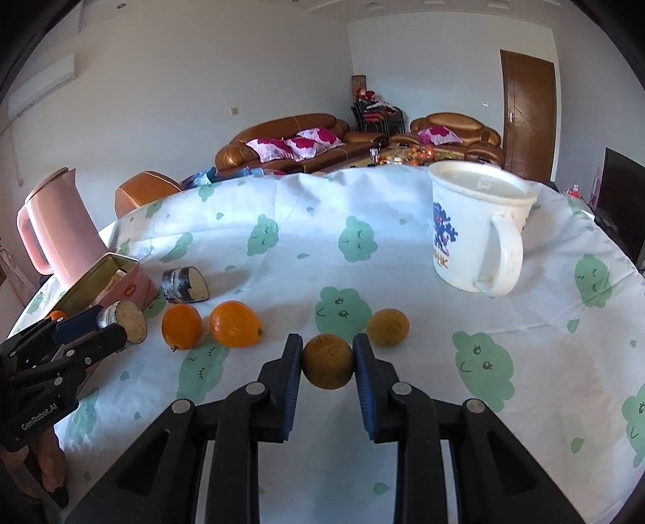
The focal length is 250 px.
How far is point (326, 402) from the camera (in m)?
0.140
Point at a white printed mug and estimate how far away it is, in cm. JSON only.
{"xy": [479, 229], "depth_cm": 15.4}
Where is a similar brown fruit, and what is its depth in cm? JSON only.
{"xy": [388, 327], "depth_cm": 15.9}
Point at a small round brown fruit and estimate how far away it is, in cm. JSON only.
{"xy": [329, 362], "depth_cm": 10.2}
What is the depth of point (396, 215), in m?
0.275
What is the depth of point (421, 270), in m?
0.228
